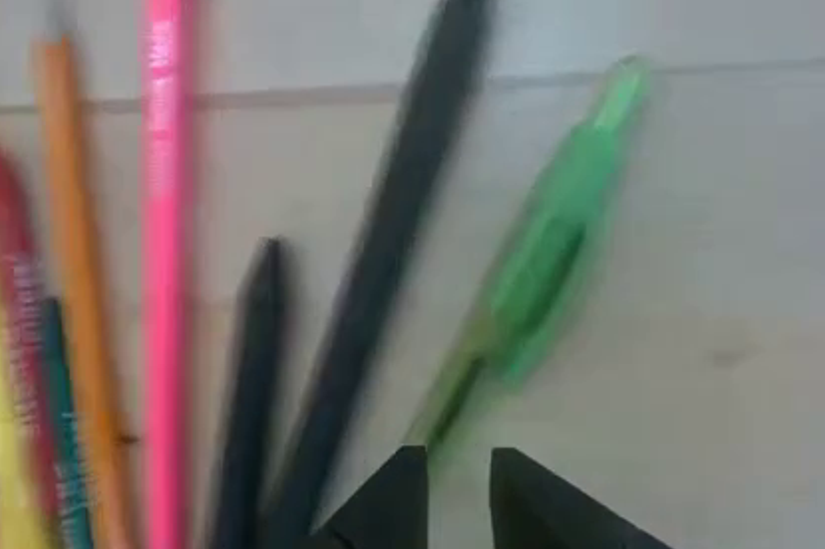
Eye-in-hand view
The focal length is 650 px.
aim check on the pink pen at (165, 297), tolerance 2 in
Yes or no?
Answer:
no
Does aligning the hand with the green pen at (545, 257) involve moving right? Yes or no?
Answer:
yes
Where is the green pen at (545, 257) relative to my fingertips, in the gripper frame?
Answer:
right by 0.6 in, up by 1.3 in, forward by 0.6 in
